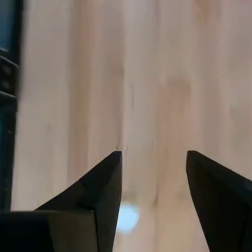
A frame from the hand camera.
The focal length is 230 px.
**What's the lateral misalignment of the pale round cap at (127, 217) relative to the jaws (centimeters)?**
Left: 2.3 centimeters.

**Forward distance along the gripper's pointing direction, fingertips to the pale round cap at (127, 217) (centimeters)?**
About 12.9 centimeters.

